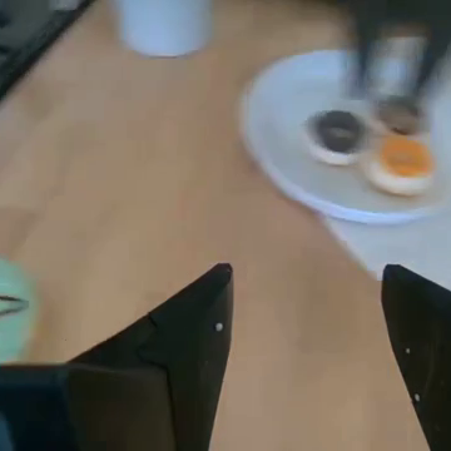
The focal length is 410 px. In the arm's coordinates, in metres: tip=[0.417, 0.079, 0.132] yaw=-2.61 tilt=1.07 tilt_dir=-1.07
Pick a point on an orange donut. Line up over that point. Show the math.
Orange donut: at (406, 157)
Spot straight below the gripper: (267, 428)
Offset right in the picture ≈ 0.101 m
Offset up in the picture ≈ 0.180 m
Picture right, in the arm's axes = (cos(yaw), sin(yaw)) = (cos(-2.61), sin(-2.61)) = (-0.862, -0.507)
Picture up, in the arm's axes = (-sin(yaw), cos(yaw)) = (0.507, -0.862)
Move = offset right · picture right + offset up · picture up = 0.101 · (-0.862, -0.507) + 0.180 · (0.507, -0.862) = (0.004, -0.206) m
Goal = tip + move = (0.417, 0.079) + (0.004, -0.206) = (0.421, -0.127) m
Distance to move = √(0.004² + (-0.206)²) = 0.206 m
Lined up already (within 0.02 m)? 0.206 ≥ 0.02, so no
